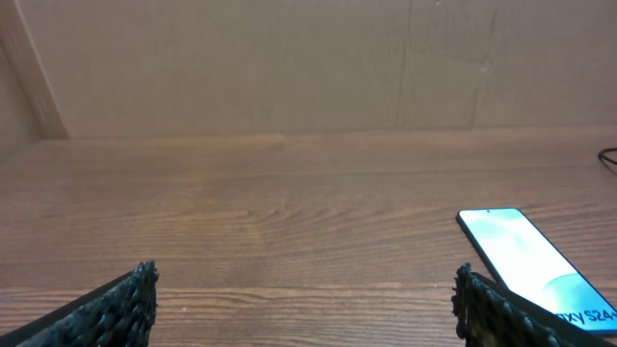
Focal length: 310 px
The TCP must translate sideways to align with the phone, by 21.3 cm to the right.
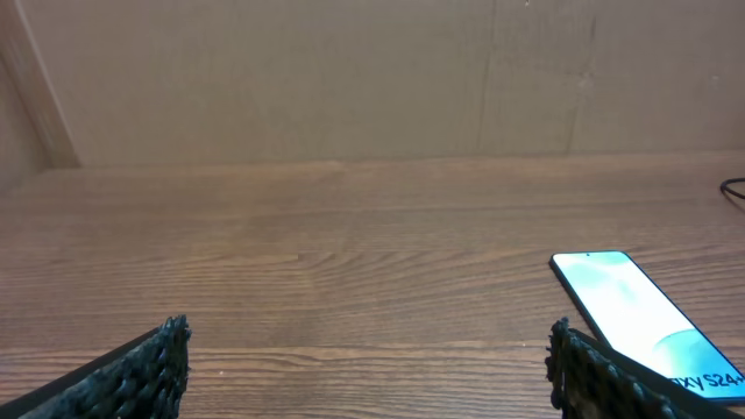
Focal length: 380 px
The TCP must translate sideways to align with the phone, by 21.1 cm to the right.
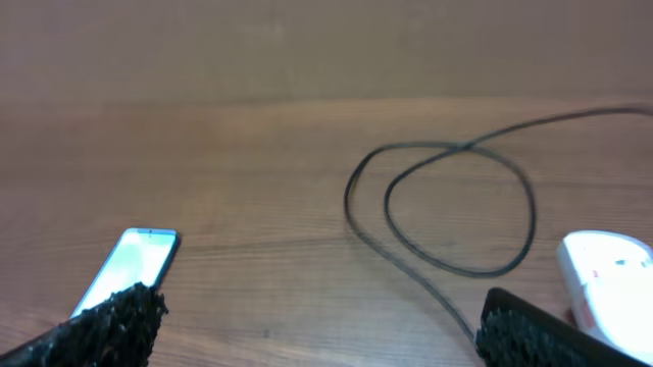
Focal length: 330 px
The TCP must translate sideways to align with the phone, by 20.6 cm to the left.
